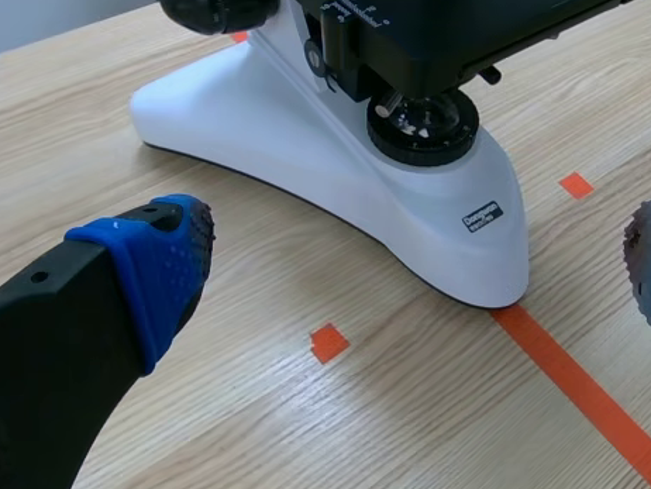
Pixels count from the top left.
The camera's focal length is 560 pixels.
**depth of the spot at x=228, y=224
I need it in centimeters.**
Looks like 38.0 centimeters.

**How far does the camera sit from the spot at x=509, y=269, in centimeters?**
Depth: 30.8 centimeters.

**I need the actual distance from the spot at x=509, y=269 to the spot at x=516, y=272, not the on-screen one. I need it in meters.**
My estimate is 0.007 meters.

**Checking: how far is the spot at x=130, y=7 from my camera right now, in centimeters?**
Depth: 150.9 centimeters.

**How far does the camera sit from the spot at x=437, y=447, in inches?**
Approximately 11.4 inches.

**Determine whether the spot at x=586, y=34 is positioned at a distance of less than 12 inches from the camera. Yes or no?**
no

